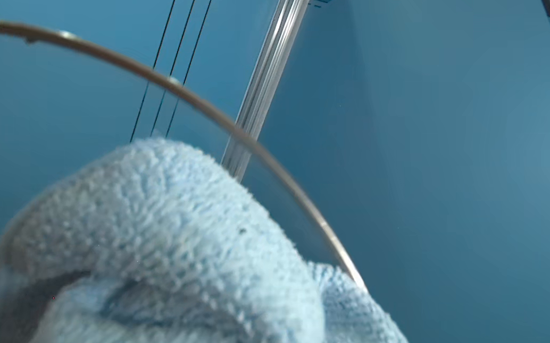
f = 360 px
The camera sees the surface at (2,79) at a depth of 40 centimetres.
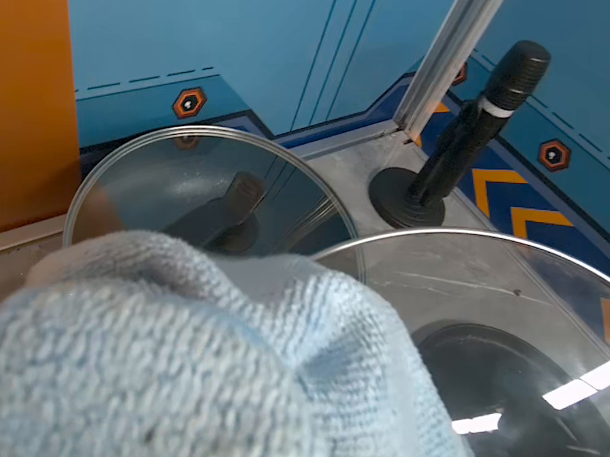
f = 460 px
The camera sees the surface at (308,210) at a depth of 56 centimetres.
